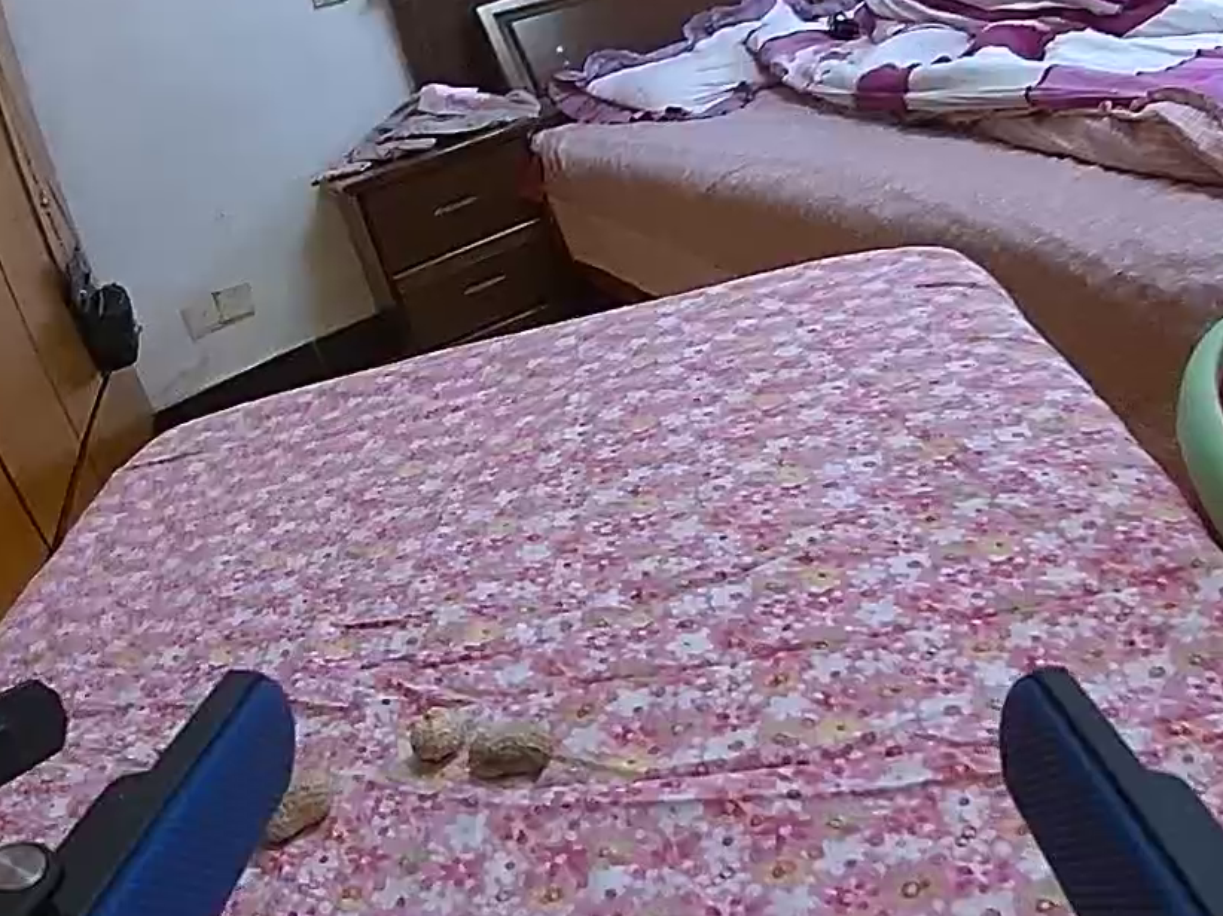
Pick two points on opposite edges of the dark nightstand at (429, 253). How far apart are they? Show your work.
True size ≈ 42.5 cm
Endpoints: (365, 273), (546, 217)
Size in the image = √((546 − 365)² + (273 − 217)²) = 189 px
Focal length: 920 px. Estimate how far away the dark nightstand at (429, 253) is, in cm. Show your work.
Depth = focal length × true size ÷ size in the image = 920 × 42.5 ÷ 189 = 206.9 cm
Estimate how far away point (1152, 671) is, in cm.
22.3
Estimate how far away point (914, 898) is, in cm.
18.8
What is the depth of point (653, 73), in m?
2.027
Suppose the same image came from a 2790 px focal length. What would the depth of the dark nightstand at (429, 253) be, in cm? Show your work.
Depth = focal length × true size ÷ size in the image = 2790 × 42.5 ÷ 189 = 627.4 cm
